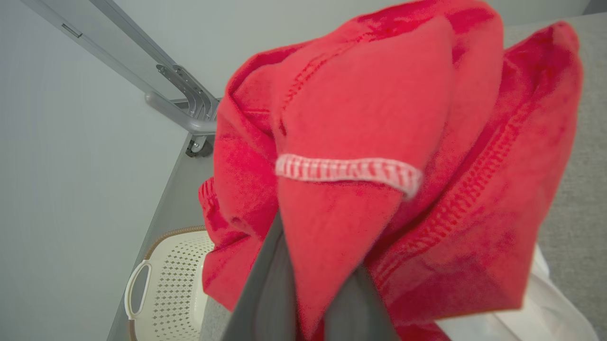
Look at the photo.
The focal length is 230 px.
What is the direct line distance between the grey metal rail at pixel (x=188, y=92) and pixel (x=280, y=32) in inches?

14.9 inches

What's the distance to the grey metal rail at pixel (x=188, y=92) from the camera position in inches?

29.0 inches

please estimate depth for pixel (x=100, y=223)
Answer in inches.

21.3 inches

